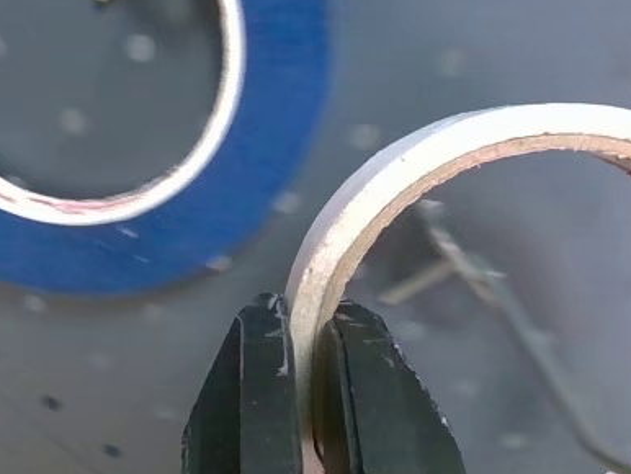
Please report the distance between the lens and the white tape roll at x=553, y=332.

About 178 millimeters

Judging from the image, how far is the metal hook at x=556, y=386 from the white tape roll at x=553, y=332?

About 18 millimeters

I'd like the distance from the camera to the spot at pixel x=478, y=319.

About 176 millimeters

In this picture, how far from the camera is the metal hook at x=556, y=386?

About 185 millimeters

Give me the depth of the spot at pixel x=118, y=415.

About 190 millimeters

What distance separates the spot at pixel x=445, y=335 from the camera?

About 178 millimeters

